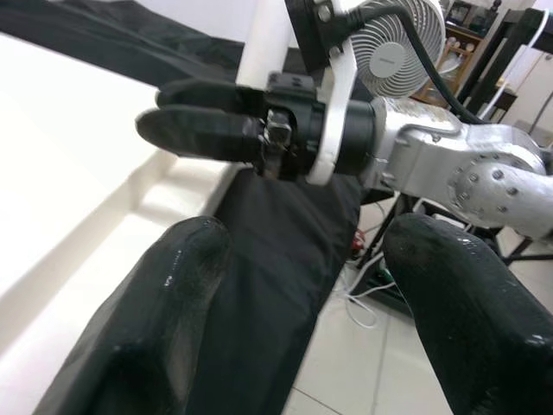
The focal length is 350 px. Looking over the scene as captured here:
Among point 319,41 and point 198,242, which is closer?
point 198,242

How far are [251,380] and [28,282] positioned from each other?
0.396 feet

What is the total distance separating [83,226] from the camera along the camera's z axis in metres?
0.19

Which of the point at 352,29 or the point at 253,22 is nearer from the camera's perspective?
the point at 352,29

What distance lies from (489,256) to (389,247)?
3.2 centimetres

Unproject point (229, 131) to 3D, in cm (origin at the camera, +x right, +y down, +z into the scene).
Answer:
(-2.7, -4.2, 19.7)

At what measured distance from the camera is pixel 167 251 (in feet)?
0.24

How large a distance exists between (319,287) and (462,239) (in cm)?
20.5

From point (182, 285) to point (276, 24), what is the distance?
35.8cm

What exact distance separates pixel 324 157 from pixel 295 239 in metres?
0.12

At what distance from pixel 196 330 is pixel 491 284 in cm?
5.8

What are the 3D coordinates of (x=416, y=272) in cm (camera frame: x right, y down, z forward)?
(3.3, 1.6, 8.5)

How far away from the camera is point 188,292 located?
0.07 m

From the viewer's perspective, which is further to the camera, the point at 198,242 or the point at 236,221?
the point at 236,221

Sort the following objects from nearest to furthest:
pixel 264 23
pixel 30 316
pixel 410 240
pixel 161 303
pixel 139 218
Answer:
1. pixel 161 303
2. pixel 410 240
3. pixel 30 316
4. pixel 139 218
5. pixel 264 23

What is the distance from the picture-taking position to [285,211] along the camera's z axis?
0.33m

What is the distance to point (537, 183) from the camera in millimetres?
197

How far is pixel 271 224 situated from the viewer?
0.31m

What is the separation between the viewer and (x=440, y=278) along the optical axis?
0.07 m

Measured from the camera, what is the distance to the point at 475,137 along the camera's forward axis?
0.21 m

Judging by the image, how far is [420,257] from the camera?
8.4 centimetres

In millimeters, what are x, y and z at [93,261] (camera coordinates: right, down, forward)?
(-100, 29, 190)

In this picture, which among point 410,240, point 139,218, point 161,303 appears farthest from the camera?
point 139,218
